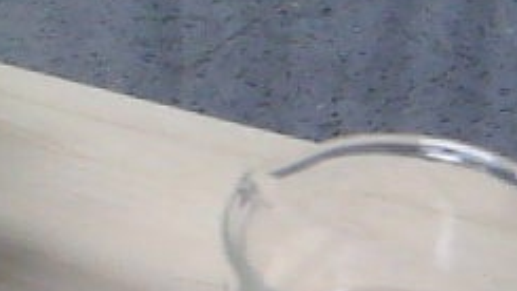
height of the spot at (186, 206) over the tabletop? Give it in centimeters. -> Around 0.0 centimetres
